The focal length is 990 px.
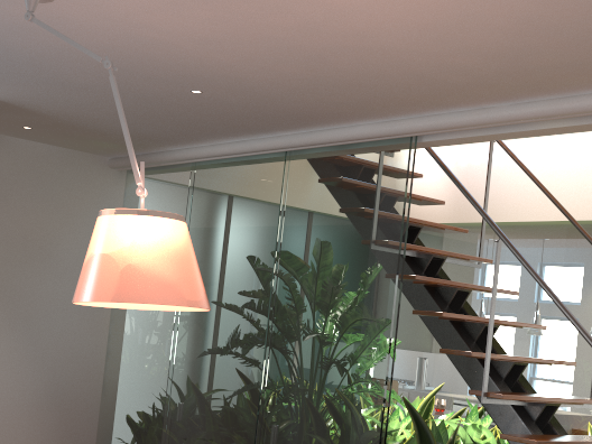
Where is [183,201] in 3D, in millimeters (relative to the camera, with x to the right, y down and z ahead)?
(-676, -122, 6020)

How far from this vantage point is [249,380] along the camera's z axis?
5174 mm

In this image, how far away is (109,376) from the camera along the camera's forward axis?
21.1 ft

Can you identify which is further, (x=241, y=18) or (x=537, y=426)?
(x=537, y=426)

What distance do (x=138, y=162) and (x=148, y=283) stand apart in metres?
3.90

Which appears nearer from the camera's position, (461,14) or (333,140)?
(461,14)

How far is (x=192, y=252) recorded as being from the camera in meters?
2.57

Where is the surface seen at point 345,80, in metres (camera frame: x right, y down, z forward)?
(0.19, -0.55, 3.88)

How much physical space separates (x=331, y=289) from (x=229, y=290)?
0.86m

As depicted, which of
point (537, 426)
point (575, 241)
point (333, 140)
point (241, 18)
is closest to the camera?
point (241, 18)

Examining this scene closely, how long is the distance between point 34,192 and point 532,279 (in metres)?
3.39

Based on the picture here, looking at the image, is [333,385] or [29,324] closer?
[333,385]

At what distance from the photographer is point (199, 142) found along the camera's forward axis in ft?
18.5

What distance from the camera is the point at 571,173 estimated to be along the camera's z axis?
6.61m

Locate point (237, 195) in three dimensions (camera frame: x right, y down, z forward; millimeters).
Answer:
(-323, -143, 5516)

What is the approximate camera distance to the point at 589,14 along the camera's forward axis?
2.83m

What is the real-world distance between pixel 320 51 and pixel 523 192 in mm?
3727

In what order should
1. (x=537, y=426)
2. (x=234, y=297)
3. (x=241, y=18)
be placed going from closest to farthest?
1. (x=241, y=18)
2. (x=537, y=426)
3. (x=234, y=297)

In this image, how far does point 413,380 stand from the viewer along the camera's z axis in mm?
7663

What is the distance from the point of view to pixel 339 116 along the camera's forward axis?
14.9 ft

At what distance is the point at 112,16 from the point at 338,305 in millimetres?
1885

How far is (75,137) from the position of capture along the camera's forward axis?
5923 mm

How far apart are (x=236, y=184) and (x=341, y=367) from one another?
1386 mm
